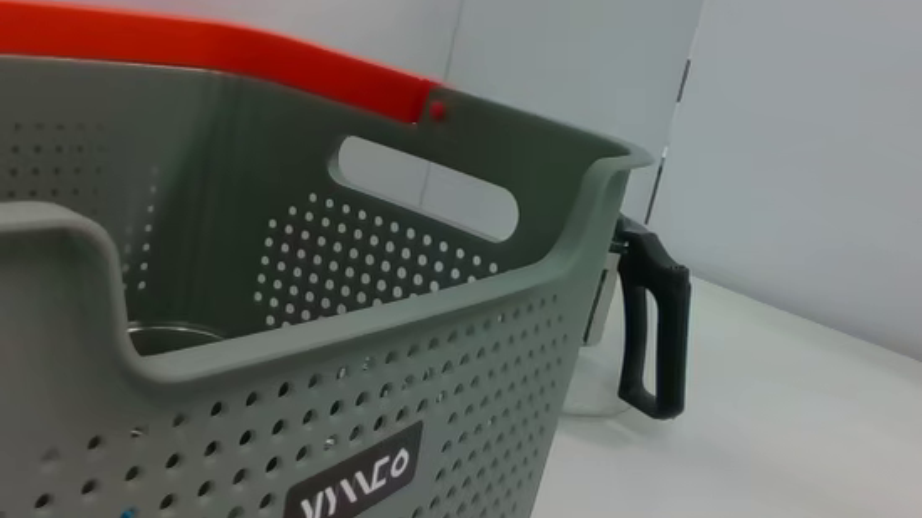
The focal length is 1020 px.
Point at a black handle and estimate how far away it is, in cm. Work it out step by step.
Position in the image: (646, 267)
Edges: (653, 233), (655, 417)
Size in the image = √((655 − 653)² + (417 − 233)²) = 184 px
Real size ≈ 11.0 cm
Distance = focal length × real size / size in the image = 1020 × 11.0 / 184 = 61.0 cm
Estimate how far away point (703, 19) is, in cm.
101.2
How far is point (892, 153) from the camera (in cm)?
93.5
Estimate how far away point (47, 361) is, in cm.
19.3
